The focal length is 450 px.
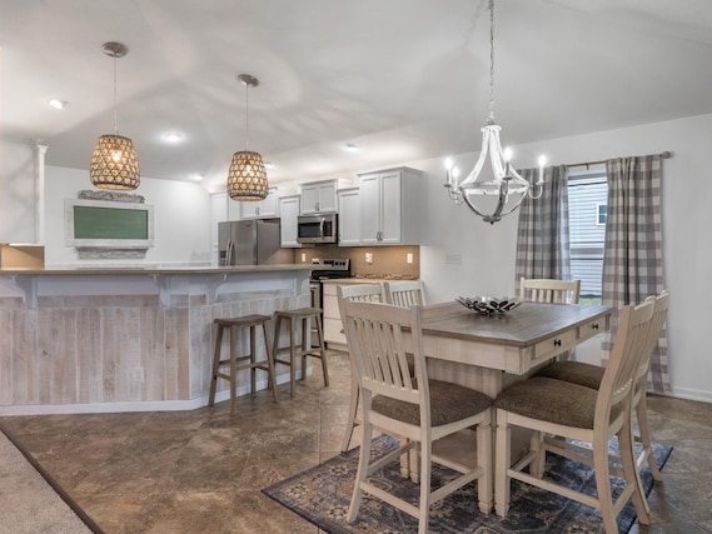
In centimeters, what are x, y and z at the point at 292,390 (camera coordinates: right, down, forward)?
(-52, 101, 367)

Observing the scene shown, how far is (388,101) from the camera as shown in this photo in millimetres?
4051

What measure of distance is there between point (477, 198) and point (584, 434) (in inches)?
134

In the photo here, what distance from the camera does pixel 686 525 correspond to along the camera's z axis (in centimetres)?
198

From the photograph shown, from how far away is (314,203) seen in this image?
19.7ft

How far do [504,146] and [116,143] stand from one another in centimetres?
350

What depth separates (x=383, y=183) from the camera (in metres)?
5.21

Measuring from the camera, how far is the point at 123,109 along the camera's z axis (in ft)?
14.9

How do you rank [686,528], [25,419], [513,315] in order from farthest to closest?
1. [25,419]
2. [513,315]
3. [686,528]

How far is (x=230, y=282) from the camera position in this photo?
146 inches

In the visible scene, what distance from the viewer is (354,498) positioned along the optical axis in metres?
1.98

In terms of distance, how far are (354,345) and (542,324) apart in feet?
3.06

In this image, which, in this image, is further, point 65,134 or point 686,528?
point 65,134

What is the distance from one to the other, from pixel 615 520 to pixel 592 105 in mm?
3125

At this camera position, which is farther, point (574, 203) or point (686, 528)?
point (574, 203)

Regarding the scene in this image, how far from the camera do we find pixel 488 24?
9.51 feet

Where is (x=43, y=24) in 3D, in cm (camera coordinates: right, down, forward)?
(-218, -169, 311)

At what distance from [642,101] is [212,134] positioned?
430 centimetres

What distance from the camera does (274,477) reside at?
2380 mm

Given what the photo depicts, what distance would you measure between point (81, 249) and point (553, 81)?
236 inches

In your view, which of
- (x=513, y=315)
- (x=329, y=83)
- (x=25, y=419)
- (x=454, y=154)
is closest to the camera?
(x=513, y=315)

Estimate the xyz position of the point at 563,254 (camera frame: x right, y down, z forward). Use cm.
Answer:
(194, -12, 423)

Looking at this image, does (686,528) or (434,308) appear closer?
(686,528)
